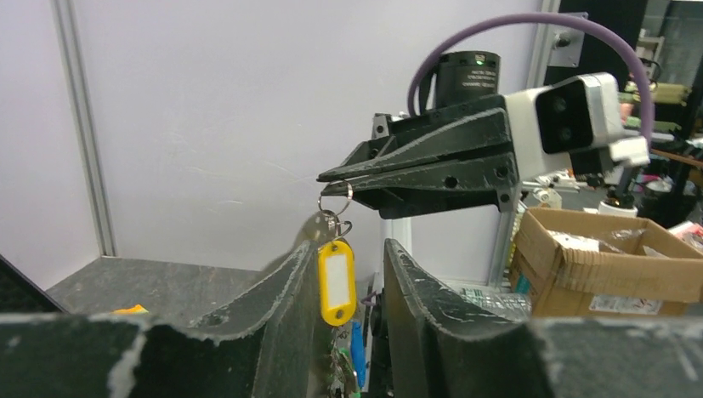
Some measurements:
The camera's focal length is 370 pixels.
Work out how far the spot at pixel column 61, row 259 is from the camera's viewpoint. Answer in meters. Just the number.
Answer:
0.857
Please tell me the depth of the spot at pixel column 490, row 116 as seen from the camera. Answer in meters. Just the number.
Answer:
0.227
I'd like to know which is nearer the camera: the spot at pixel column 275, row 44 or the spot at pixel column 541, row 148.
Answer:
spot at pixel column 541, row 148
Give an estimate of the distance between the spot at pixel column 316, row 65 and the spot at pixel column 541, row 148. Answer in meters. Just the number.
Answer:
0.645
